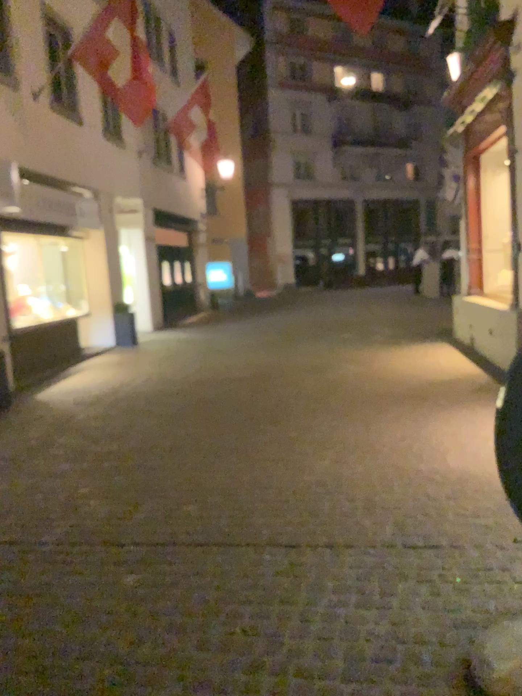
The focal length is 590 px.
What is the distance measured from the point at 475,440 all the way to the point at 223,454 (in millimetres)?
1928

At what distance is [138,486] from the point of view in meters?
4.24

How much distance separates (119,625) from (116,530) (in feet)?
3.28

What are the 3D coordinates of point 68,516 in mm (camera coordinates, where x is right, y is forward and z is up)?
(-1253, 3857, -1151)

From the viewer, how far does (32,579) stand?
122 inches

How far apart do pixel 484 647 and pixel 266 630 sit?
2.75ft

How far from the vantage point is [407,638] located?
227 cm

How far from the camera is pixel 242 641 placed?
7.81 ft

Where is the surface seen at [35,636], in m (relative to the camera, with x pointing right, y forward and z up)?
(-0.99, 2.61, -1.31)

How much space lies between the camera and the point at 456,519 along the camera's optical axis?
3158 mm

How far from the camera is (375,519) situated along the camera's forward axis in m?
3.29

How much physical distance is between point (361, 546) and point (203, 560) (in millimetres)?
818

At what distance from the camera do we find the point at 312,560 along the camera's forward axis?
2930mm

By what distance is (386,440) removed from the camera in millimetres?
4547

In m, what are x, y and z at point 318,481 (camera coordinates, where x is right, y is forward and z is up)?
(0.39, 3.95, -0.94)

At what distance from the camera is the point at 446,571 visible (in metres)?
2.68
